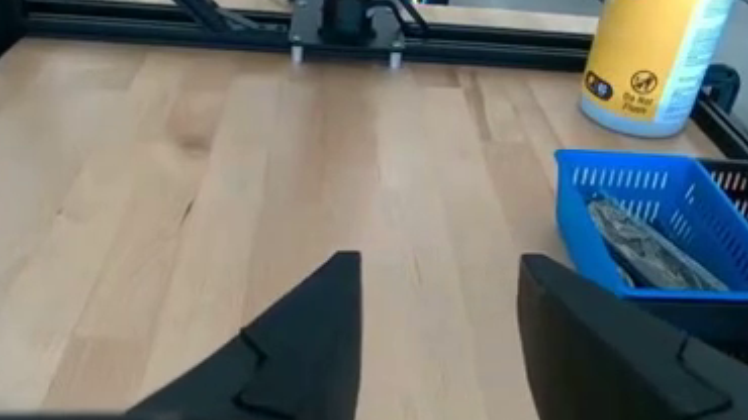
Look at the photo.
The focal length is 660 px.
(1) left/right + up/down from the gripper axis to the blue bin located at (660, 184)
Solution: It's 0.202 metres right and 0.130 metres down in the gripper's frame.
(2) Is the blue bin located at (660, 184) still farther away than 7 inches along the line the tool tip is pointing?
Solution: Yep.
